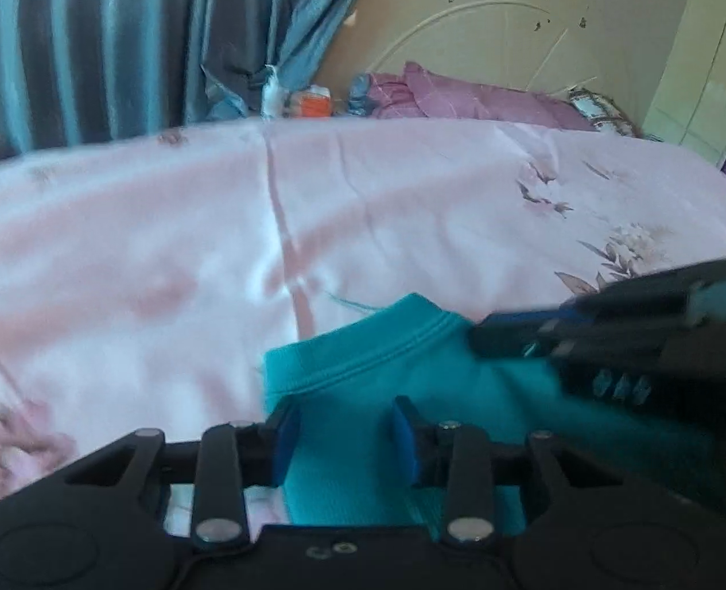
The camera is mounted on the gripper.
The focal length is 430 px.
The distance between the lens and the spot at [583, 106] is 168.1 cm.
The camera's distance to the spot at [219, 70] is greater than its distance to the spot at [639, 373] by 102.0 cm.
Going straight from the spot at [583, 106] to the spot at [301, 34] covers 135.1 cm.
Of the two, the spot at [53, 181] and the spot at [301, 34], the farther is the spot at [301, 34].
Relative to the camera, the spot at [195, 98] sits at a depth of 114.5 cm.
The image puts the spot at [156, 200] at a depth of 23.4 cm.
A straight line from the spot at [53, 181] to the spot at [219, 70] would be 111.0 cm long.
